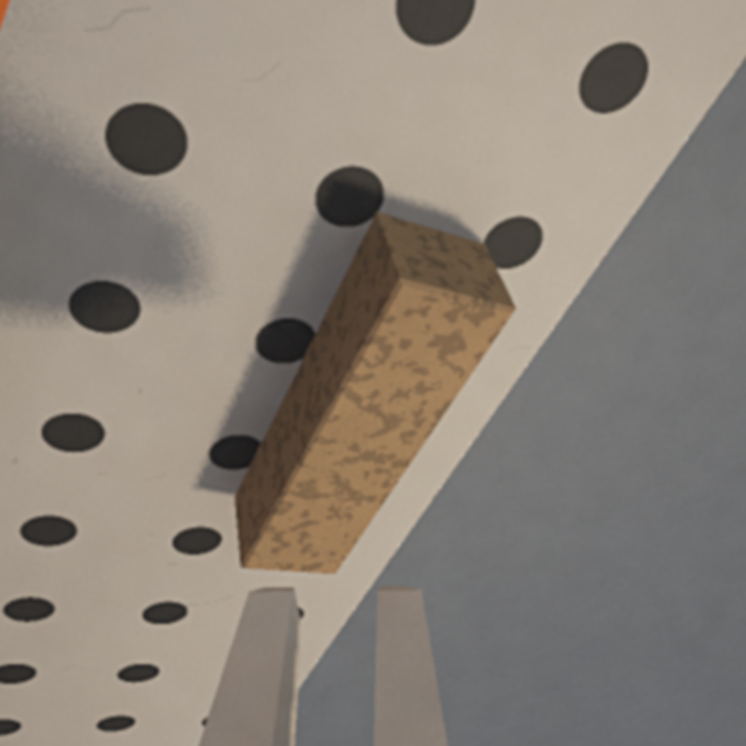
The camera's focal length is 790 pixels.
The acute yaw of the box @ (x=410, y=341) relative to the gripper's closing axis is 64 degrees.
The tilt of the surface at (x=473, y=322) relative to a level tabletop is 0 degrees.
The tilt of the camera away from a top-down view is 46 degrees.
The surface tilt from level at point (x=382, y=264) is 90 degrees.
